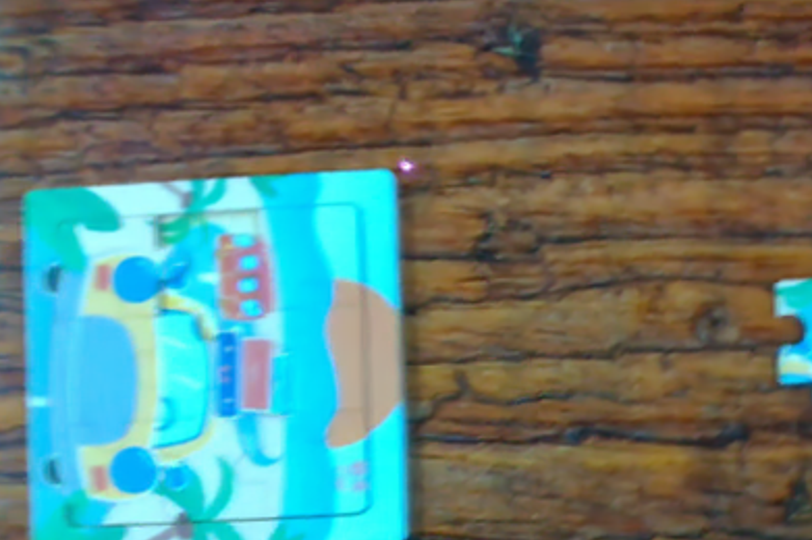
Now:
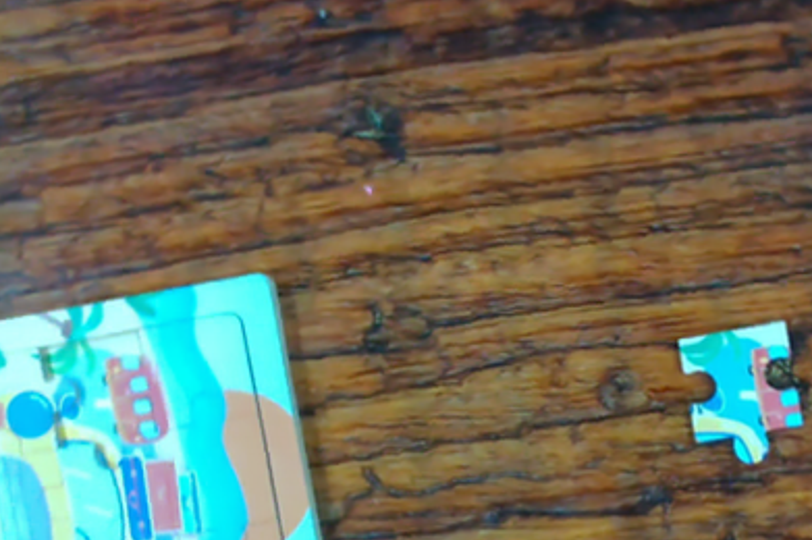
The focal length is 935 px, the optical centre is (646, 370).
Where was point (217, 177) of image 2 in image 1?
[355, 74]
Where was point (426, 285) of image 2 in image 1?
[542, 201]
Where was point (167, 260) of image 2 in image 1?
[294, 148]
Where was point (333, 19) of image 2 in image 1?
out of view
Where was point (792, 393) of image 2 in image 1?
out of view
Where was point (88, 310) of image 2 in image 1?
[210, 185]
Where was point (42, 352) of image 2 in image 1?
[158, 220]
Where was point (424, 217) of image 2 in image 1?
[550, 135]
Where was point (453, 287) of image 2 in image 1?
[568, 206]
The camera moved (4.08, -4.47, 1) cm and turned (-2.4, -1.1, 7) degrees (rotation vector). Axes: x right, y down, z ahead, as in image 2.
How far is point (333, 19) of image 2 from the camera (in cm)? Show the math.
In image 1: out of view, so can't triangulate
Depth ≈ 36.0 cm
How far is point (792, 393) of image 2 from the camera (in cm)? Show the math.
In image 1: out of view, so can't triangulate
Depth ≈ 35.5 cm
